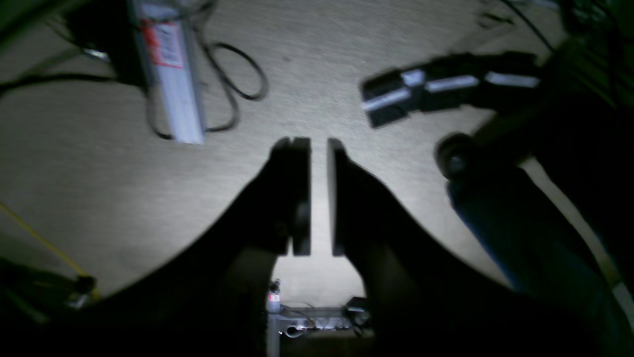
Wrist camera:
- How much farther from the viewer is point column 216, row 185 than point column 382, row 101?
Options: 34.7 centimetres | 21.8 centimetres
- 21.8 centimetres
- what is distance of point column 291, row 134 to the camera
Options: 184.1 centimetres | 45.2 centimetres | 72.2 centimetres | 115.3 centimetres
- 72.2 centimetres
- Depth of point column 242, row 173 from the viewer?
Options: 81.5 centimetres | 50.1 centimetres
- 81.5 centimetres
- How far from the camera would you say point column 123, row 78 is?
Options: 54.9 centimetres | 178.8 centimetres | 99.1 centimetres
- 54.9 centimetres
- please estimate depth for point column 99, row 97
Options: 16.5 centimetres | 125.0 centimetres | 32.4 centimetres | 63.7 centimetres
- 63.7 centimetres
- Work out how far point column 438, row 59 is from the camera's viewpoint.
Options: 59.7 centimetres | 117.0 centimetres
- 59.7 centimetres
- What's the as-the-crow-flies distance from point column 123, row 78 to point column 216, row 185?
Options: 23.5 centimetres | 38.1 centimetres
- 38.1 centimetres
